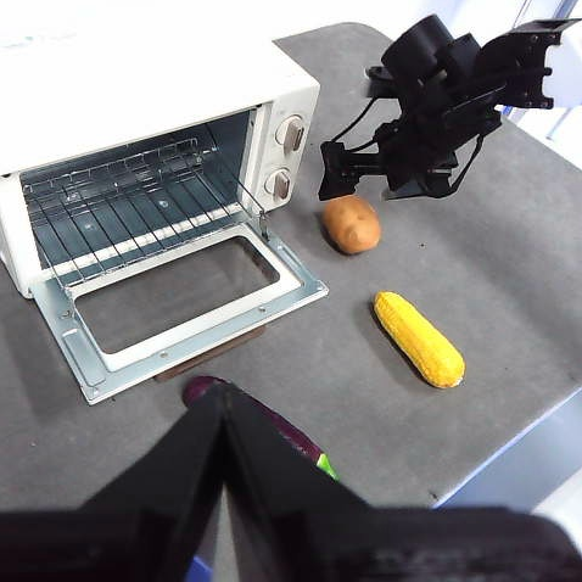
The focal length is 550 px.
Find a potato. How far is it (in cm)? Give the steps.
Position in the image: (350, 217)
Edges: (342, 196), (361, 251)
Span in pixels = √((361 − 342)² + (251 − 196)²) = 58 px
True span ≈ 7.7 cm
Distance = focal length × true span / span in pixels = 550 × 7.7 / 58 = 73.0 cm
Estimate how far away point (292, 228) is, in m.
0.745
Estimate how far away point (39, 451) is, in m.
0.524
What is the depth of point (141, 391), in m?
0.573
